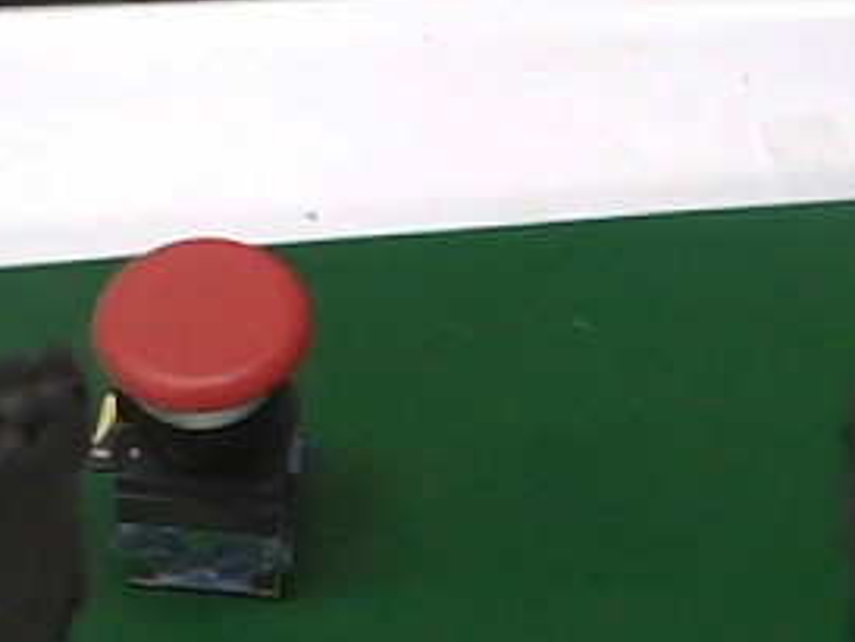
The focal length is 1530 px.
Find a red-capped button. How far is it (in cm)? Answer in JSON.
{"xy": [198, 327], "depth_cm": 27.0}
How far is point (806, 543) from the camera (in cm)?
33.9
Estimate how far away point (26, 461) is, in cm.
9.8
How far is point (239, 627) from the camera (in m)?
0.315
